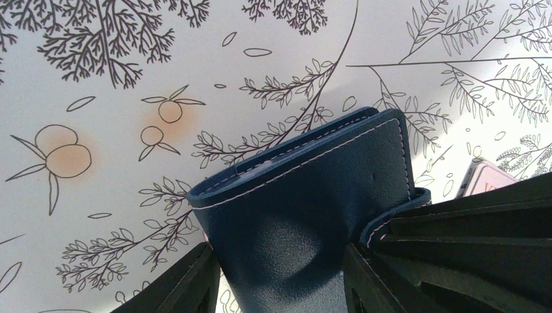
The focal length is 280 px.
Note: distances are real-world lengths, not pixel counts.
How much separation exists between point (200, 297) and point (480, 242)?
0.237 ft

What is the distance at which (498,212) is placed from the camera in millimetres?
72

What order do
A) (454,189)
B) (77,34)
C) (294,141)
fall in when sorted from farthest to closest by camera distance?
(454,189), (294,141), (77,34)

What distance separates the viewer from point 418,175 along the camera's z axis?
0.125m

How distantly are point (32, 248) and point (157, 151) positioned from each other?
0.141 feet

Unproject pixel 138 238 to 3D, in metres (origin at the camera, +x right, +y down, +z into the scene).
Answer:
(-0.044, 0.026, 0.088)

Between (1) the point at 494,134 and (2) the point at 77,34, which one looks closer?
(2) the point at 77,34

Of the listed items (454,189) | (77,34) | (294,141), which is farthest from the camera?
(454,189)

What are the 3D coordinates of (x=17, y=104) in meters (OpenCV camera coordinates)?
(-0.066, -0.013, 0.071)

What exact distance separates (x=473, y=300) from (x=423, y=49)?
9.0 cm

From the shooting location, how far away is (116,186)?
0.083 metres

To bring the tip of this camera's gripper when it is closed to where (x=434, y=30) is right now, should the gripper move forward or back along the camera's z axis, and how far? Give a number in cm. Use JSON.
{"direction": "forward", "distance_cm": 1.8}

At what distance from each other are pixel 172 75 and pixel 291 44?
0.129 ft

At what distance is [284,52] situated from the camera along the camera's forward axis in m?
0.093

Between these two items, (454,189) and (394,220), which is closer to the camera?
(394,220)

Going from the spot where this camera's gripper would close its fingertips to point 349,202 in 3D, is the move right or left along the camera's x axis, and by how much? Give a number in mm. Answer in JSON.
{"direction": "right", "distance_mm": 22}

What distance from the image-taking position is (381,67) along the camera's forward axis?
0.107 meters

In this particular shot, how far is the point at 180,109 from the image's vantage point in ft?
0.279

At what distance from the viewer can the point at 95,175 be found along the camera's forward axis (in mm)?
80

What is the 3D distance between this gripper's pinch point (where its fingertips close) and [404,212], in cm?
4.5

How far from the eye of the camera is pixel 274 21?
0.295 feet

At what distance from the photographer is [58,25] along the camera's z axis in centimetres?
7.1

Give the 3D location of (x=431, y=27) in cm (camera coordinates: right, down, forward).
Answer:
(6.2, -5.1, 11.2)

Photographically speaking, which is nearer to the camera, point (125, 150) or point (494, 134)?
point (125, 150)

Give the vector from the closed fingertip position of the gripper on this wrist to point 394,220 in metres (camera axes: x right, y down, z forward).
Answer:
(0.039, -0.012, 0.003)

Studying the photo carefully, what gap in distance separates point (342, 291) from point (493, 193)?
58 millimetres

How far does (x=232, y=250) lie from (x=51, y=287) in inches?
2.12
